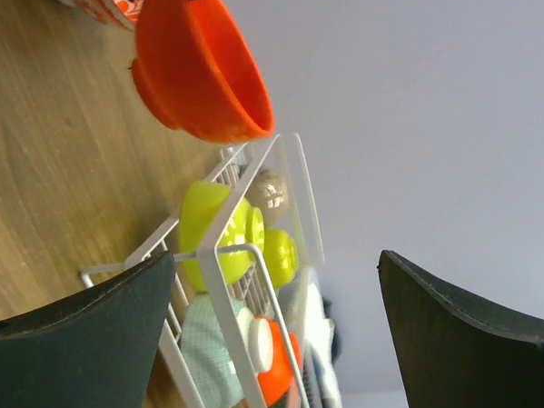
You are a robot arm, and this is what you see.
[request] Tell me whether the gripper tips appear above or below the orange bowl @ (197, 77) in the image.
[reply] below
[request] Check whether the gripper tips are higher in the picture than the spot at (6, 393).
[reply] yes
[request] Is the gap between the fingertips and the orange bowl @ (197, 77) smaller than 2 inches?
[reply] no
